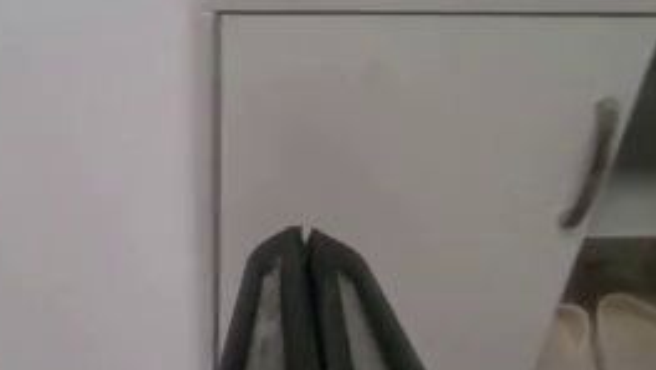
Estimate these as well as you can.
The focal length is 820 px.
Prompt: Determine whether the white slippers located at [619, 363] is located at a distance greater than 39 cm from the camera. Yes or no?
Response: yes

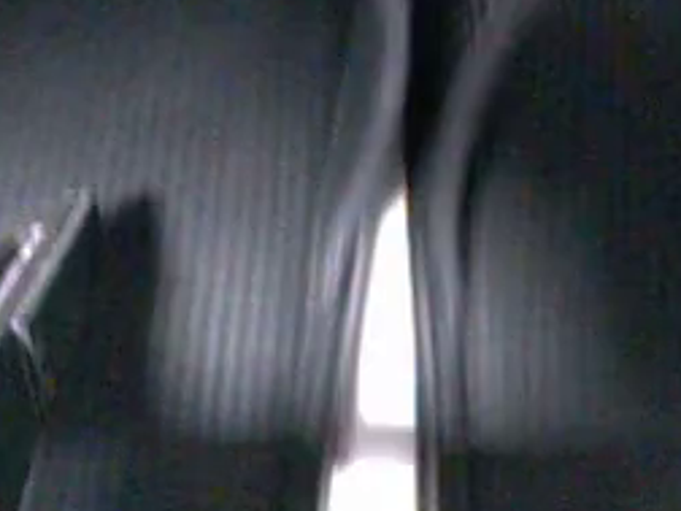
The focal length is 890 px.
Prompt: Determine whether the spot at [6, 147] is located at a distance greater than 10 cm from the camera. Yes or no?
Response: yes

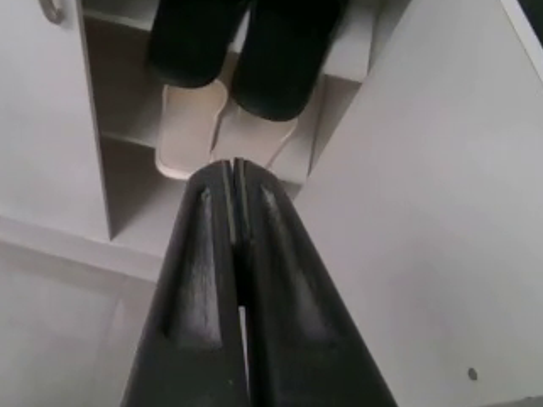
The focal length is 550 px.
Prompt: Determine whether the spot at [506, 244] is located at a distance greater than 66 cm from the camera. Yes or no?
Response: no

